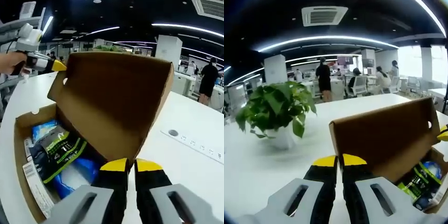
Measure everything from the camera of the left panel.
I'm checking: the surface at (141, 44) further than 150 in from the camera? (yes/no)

yes

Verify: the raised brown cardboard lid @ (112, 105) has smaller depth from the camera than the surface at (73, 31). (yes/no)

yes

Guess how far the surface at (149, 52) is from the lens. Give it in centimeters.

approximately 520.3 cm

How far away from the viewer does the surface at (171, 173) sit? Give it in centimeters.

approximately 21.4 cm

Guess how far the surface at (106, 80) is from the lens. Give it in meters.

approximately 0.202 m

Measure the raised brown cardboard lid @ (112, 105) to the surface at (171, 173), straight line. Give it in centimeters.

approximately 22.3 cm

